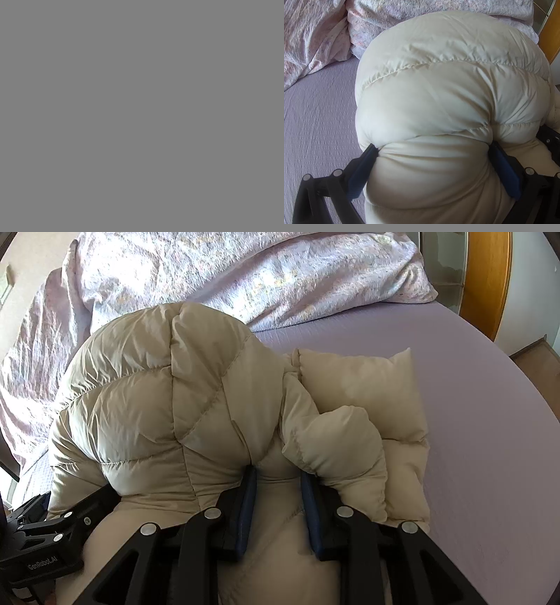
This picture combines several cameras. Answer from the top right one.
Identify the one closer to the camera: the spot at pixel 388,19 or the spot at pixel 459,206. Answer in a sentence.
Of the spot at pixel 388,19 and the spot at pixel 459,206, the shallower in depth is the spot at pixel 459,206.
please estimate depth for the spot at pixel 377,165
Answer in a sentence.
The spot at pixel 377,165 has a depth from the camera of 8.6 centimetres.
What distance is the spot at pixel 515,130 from the camera at? Answer in a sentence.
From the viewpoint of this photo, the spot at pixel 515,130 is 8.8 centimetres away.
Am I right that the spot at pixel 459,149 is closer to the camera than the spot at pixel 536,42, or not?
yes
What's the depth to the spot at pixel 466,169? Answer in a sentence.
The spot at pixel 466,169 appears at a camera distance of 7.3 centimetres.
Give an estimate of the distance between the spot at pixel 536,42 and the spot at pixel 459,206. Answer in a sentence.
distance from the spot at pixel 536,42 to the spot at pixel 459,206 is roughly 51.9 centimetres
